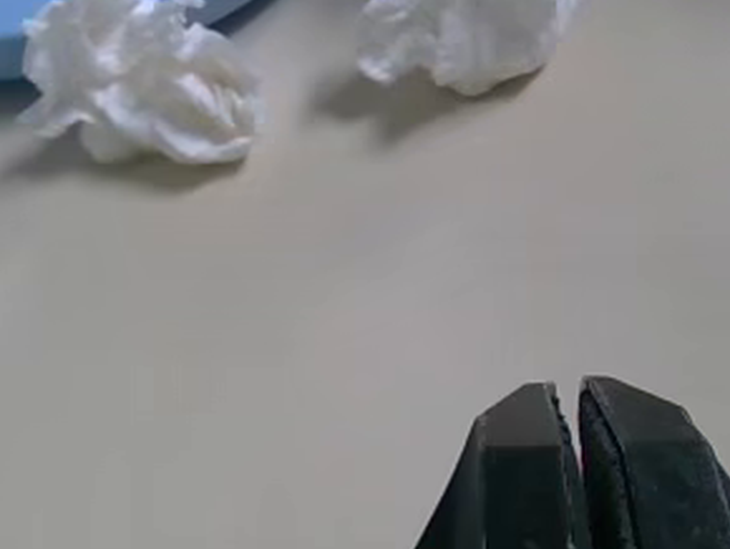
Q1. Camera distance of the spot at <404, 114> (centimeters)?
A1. The estimated depth of the spot at <404, 114> from the camera is 27 centimeters.

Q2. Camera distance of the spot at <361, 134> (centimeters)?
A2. The estimated depth of the spot at <361, 134> from the camera is 26 centimeters.

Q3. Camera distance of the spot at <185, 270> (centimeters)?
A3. The estimated depth of the spot at <185, 270> from the camera is 23 centimeters.

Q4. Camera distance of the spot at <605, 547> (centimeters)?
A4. The estimated depth of the spot at <605, 547> from the camera is 7 centimeters.

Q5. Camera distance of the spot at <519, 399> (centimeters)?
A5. The estimated depth of the spot at <519, 399> from the camera is 8 centimeters.

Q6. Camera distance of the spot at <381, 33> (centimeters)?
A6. The estimated depth of the spot at <381, 33> from the camera is 26 centimeters.

